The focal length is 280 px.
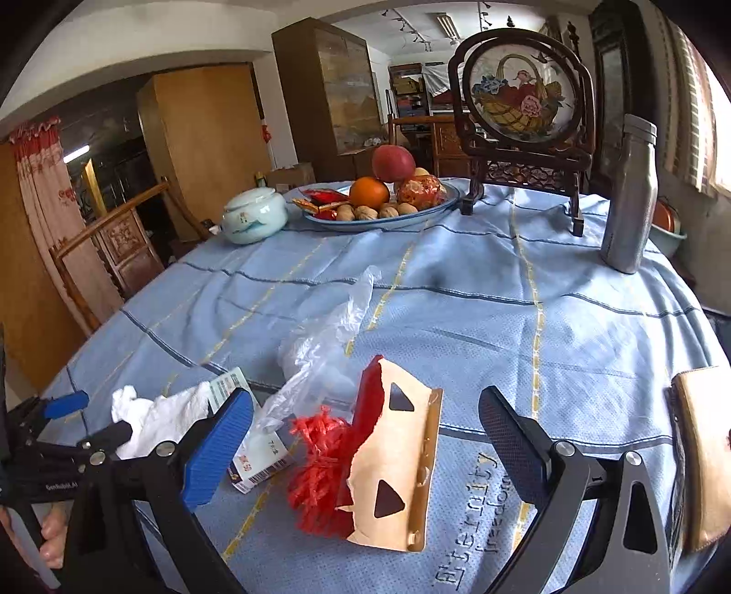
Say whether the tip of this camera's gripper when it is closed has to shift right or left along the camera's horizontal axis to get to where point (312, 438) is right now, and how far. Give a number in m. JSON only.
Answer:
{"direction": "left", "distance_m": 0.030}

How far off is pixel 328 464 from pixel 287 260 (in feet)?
1.106

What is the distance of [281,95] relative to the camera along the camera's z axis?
184.8 cm

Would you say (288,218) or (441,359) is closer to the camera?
(441,359)

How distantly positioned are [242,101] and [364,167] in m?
1.302

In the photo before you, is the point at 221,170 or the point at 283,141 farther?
the point at 283,141

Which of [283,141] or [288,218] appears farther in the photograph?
[283,141]

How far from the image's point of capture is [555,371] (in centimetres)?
18.4

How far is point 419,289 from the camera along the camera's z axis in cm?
29.5

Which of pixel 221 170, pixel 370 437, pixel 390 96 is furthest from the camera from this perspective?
pixel 390 96

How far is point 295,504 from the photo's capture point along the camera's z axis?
0.111 meters

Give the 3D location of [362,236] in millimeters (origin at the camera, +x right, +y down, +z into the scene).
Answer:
(-8, -110, 415)

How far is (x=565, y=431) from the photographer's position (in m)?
0.144

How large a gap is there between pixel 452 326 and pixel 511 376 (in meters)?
0.073

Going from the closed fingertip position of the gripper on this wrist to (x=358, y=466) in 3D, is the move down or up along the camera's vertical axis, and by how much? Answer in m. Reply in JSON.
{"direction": "down", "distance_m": 0.033}

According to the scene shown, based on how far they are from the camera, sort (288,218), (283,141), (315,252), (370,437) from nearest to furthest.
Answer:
(370,437)
(315,252)
(288,218)
(283,141)

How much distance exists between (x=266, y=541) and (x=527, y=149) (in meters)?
0.586

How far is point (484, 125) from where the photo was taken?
1.258 feet

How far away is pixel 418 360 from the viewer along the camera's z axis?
22.1cm

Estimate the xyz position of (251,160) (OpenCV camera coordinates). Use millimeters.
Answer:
(-1025, -1316, 2080)

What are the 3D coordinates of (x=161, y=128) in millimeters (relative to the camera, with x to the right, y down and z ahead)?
(-1453, -1277, 1253)

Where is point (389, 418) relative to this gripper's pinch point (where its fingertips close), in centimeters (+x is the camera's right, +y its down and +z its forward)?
(1.0, 1.8, 0.3)

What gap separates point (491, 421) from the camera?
3.81 inches

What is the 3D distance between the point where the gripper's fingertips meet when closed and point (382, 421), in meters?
0.019

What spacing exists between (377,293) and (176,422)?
0.773ft

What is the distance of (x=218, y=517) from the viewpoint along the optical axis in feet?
0.422

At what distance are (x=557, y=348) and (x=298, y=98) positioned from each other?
8.401 ft
